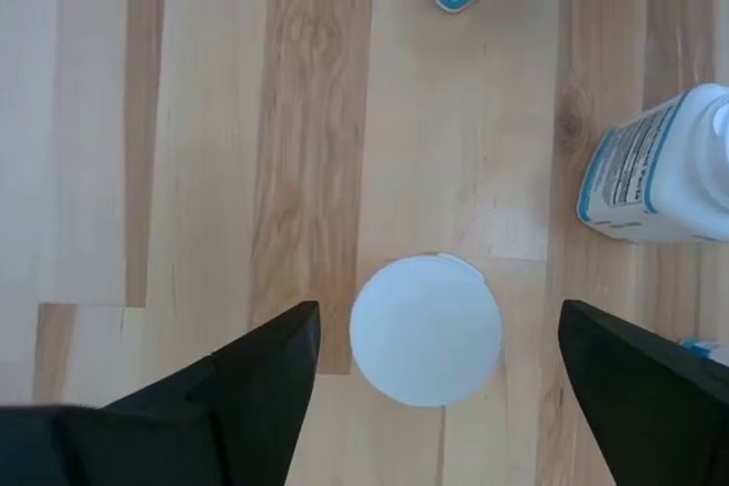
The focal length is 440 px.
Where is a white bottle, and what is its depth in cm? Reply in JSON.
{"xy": [714, 162], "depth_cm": 12.7}
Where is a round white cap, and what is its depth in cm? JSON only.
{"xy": [424, 316], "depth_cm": 12.8}
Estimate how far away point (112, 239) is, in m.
0.187
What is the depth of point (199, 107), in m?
0.191
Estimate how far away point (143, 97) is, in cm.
18.9
